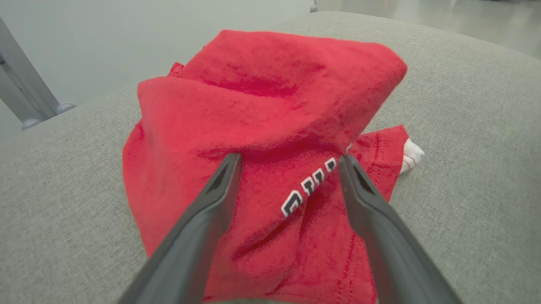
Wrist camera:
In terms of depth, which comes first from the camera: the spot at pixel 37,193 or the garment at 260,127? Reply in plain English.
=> The garment at 260,127 is nearer.
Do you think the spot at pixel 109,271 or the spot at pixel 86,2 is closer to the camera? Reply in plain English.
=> The nearer one is the spot at pixel 109,271.
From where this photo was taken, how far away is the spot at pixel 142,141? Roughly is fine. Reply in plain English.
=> I'd say 0.16 meters.
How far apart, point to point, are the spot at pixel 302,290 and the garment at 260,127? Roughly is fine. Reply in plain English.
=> Just about 0.08 meters.
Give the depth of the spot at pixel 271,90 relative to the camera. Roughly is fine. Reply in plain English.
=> About 0.11 meters from the camera.
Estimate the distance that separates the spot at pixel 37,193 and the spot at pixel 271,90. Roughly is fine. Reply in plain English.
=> About 0.19 meters apart.
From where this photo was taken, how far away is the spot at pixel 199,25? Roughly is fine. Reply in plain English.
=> Roughly 0.67 meters.
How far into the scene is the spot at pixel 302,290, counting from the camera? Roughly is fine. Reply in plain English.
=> Somewhere near 0.12 meters.
